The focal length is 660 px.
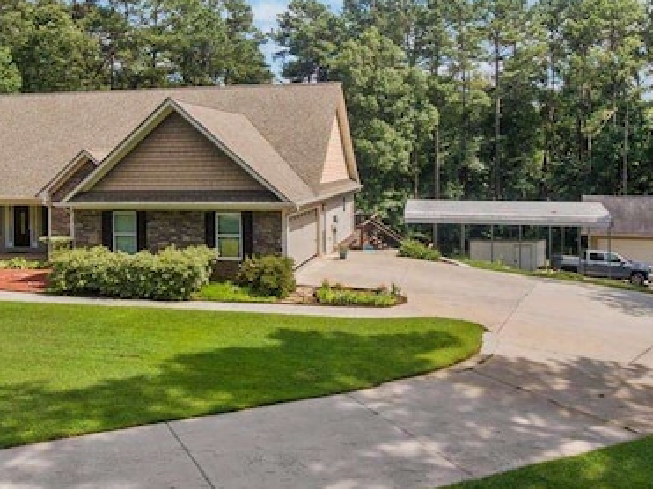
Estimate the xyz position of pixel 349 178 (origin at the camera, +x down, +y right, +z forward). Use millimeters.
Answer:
(-3129, 1076, 30865)

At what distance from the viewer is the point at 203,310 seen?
52.8 feet

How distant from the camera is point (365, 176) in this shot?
140ft

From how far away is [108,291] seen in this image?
17690mm

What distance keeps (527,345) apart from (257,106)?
17.2 meters

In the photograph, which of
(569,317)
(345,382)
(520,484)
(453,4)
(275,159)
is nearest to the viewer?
(520,484)

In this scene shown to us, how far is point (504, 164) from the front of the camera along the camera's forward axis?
48.6 m

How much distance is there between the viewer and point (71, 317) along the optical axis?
14966mm

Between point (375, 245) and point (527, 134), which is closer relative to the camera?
point (375, 245)

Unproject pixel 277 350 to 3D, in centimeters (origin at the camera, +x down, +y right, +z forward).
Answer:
(195, -92, 1261)

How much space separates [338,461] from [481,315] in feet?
29.8

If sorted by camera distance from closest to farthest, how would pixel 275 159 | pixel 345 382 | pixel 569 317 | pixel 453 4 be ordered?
pixel 345 382 → pixel 569 317 → pixel 275 159 → pixel 453 4

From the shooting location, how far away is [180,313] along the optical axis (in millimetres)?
15560

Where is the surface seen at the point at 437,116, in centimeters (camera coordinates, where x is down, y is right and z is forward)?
(-862, 746, 4399)

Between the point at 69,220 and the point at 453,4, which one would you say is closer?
the point at 69,220

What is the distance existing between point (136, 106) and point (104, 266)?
12.7 m

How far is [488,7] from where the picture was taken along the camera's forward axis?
4738 cm

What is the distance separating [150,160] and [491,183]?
33730 mm

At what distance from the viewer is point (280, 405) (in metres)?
9.73

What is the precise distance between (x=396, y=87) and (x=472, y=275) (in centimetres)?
2248

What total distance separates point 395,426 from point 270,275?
9.49 m

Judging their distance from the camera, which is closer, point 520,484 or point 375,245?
point 520,484

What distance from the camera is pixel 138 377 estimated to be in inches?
426
